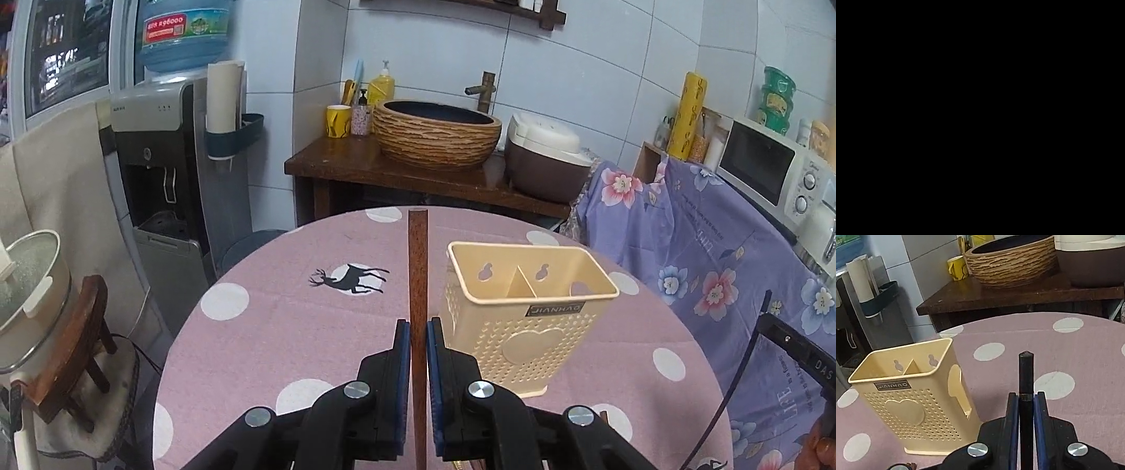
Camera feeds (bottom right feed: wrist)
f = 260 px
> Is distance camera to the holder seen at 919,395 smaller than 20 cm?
No.
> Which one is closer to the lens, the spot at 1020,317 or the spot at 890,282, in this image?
spot at 1020,317
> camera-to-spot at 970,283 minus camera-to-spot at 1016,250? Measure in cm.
32.0
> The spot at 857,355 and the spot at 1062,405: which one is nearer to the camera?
spot at 1062,405
